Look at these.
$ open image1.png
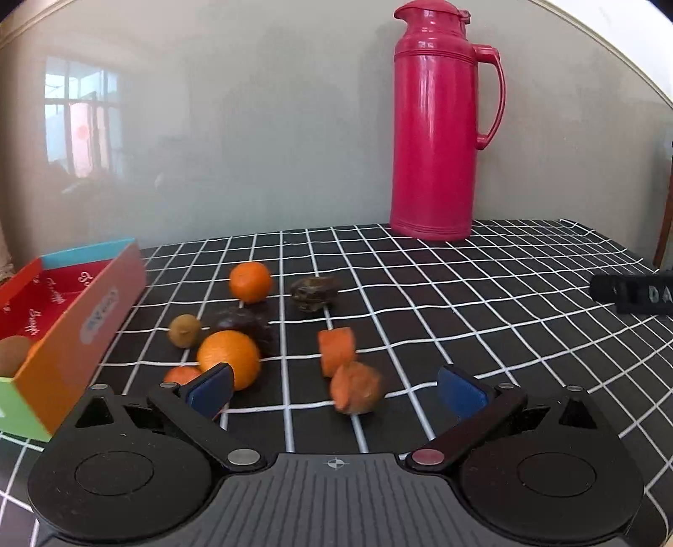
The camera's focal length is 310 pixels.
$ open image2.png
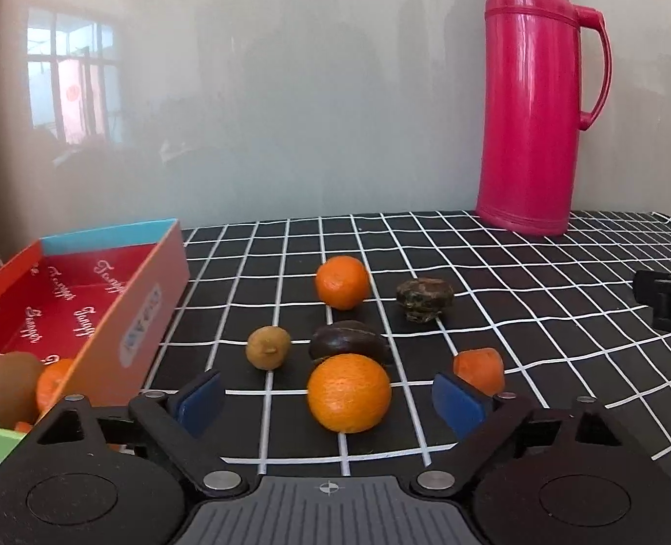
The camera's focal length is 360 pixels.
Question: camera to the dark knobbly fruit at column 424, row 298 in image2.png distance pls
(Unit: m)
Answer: Roughly 0.240 m.

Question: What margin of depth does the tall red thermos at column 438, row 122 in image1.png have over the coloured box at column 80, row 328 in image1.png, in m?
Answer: Roughly 0.196 m.

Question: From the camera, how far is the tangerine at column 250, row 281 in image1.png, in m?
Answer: Roughly 0.273 m.

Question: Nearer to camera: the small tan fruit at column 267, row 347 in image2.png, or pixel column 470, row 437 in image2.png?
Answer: Pixel column 470, row 437 in image2.png.

